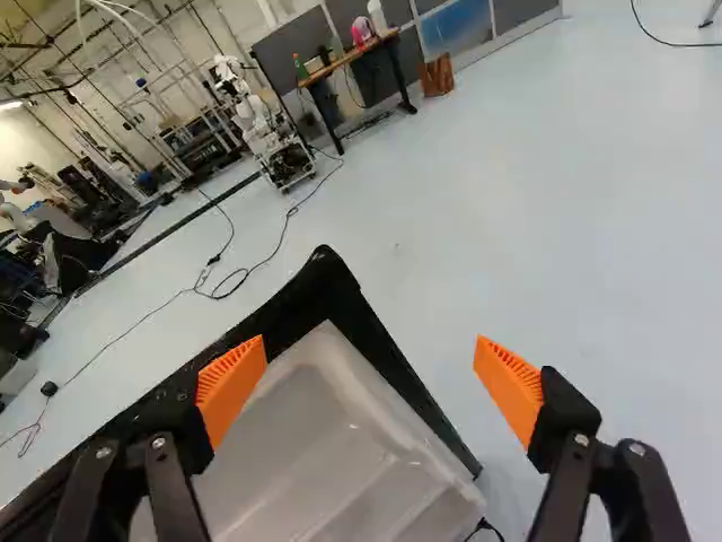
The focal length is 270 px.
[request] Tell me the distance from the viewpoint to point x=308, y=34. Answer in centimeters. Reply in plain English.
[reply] Seen from the camera, point x=308, y=34 lies at a depth of 263.4cm.
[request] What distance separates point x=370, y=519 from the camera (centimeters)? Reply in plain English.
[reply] In this image, the depth of point x=370, y=519 is roughly 32.9cm.
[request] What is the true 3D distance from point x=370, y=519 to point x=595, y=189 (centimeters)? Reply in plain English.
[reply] Measured point to point, point x=370, y=519 and point x=595, y=189 are 155.2cm apart.
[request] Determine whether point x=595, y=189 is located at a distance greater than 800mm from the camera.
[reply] Yes.
